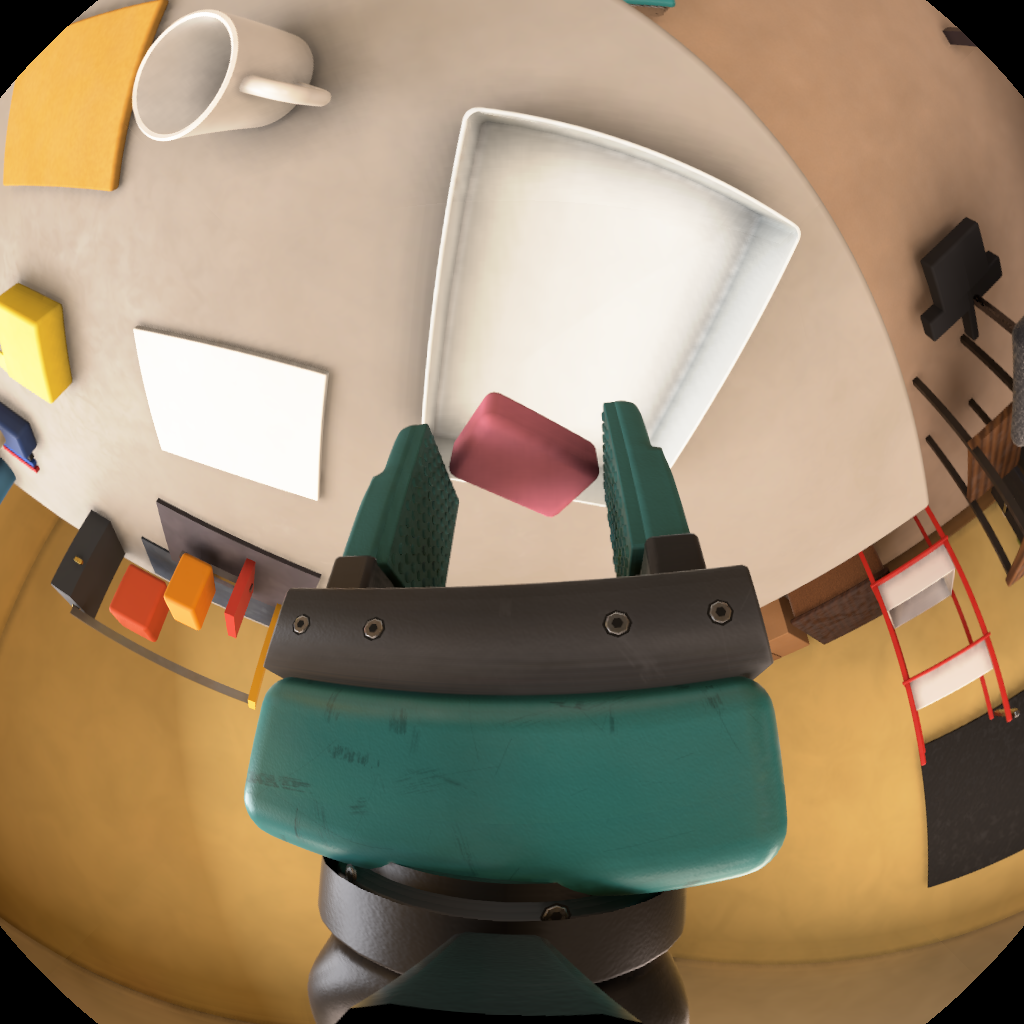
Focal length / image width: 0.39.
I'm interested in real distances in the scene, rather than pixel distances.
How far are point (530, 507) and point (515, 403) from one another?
38mm

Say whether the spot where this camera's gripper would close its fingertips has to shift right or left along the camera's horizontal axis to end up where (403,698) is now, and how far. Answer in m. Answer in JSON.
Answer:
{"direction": "left", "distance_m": 0.022}

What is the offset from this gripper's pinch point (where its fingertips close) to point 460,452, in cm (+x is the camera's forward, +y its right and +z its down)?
(-0.5, -2.0, -0.1)

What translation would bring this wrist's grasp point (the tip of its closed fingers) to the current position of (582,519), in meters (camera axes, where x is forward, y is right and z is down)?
(0.315, 0.076, 0.027)

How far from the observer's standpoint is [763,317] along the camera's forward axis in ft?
0.800

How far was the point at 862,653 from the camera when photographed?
180.5cm

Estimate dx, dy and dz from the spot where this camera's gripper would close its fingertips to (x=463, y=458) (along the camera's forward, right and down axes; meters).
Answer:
(-0.005, -0.019, 0.001)

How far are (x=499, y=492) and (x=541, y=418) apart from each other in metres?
0.029

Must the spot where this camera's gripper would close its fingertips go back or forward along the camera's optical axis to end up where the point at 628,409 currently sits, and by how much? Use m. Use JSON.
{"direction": "back", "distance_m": 0.024}

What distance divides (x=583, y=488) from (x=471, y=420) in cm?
4.4

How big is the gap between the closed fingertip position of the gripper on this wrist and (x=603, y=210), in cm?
19.8

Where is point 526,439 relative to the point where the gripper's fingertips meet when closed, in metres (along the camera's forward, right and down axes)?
(-0.011, 0.001, -0.004)

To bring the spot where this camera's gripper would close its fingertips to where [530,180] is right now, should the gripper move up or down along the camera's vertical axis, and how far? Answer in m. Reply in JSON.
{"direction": "up", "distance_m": 0.190}

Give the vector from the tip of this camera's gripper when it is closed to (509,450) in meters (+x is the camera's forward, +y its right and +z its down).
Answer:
(-0.009, -0.004, -0.001)

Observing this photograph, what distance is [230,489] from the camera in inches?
16.94

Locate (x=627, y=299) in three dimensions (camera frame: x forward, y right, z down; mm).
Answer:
(249, 83, -153)

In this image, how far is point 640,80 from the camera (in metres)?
0.127

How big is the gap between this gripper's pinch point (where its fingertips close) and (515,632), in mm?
77

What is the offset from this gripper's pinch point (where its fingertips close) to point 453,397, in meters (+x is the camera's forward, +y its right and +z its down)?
(0.194, -0.053, -0.079)

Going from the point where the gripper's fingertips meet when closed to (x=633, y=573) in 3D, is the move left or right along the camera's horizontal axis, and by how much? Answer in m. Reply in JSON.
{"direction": "right", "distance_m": 0.024}
